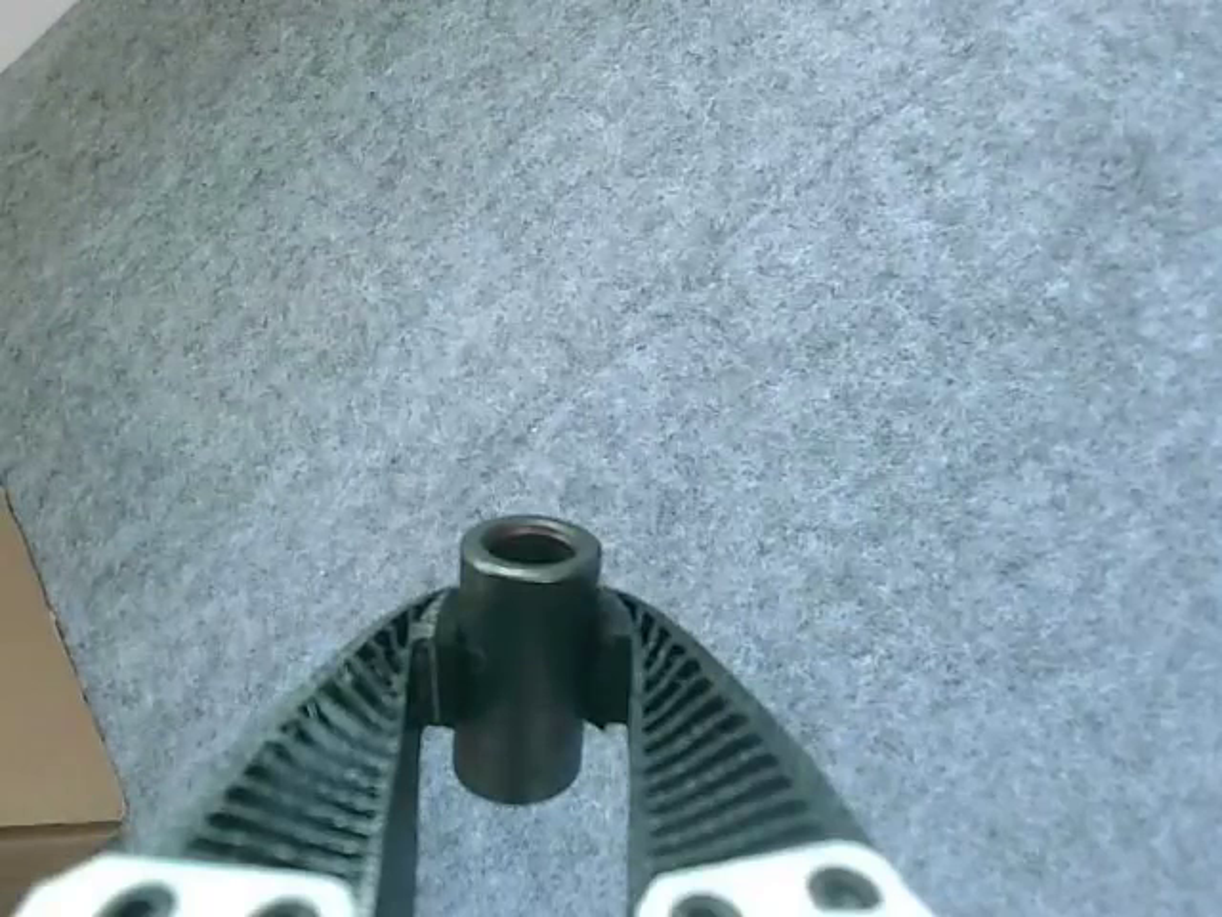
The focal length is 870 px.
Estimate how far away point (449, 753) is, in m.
0.191
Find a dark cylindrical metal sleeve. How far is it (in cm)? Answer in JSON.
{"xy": [524, 602], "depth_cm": 11.1}
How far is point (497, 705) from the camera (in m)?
0.116
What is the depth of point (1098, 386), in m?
0.169
